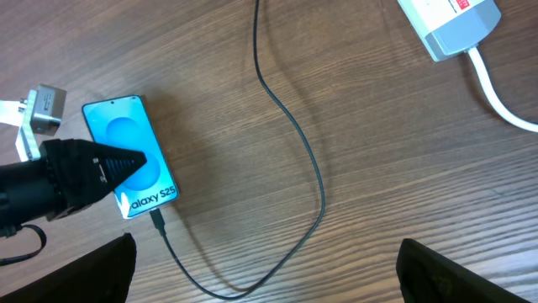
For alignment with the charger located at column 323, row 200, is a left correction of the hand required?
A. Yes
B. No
B
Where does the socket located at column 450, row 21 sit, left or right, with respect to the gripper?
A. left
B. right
B
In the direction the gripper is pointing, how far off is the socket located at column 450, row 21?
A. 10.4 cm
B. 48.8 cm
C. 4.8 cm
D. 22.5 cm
D
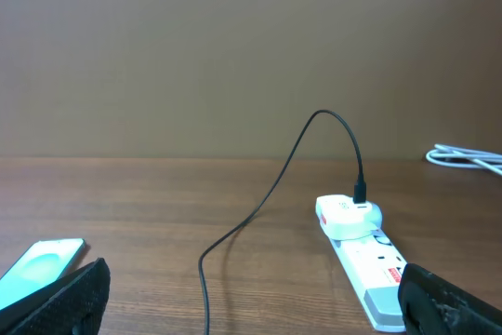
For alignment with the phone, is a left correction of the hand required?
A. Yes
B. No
A
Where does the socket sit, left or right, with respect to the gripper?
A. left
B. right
B
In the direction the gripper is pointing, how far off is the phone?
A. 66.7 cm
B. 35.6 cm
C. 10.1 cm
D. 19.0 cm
D
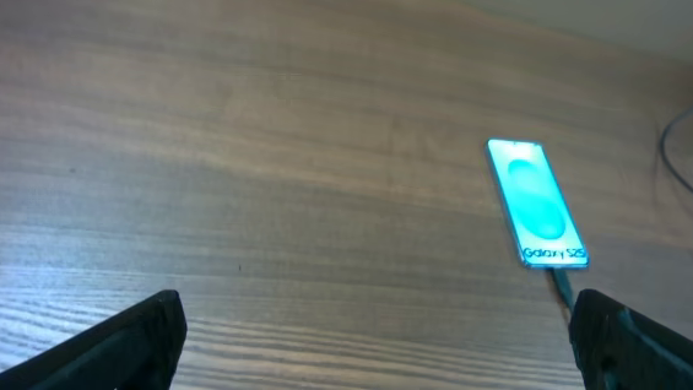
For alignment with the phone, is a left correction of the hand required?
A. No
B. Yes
A
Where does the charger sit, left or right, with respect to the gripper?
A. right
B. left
A
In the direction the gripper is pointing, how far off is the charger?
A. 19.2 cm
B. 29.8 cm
A
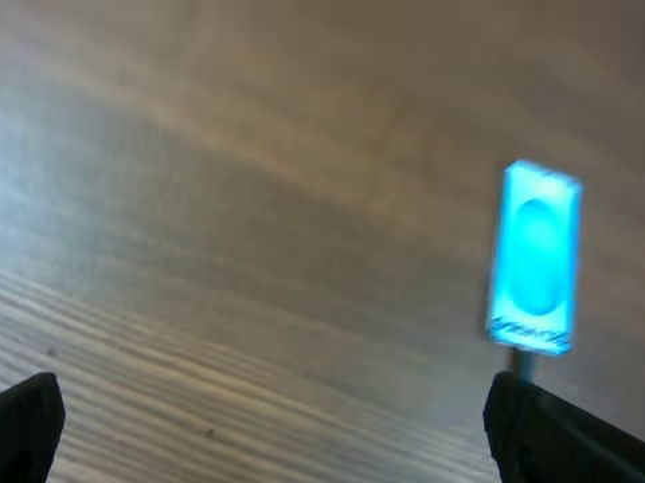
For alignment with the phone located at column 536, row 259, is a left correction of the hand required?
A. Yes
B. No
B
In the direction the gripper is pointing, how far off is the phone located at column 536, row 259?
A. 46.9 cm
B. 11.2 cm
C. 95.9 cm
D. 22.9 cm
D
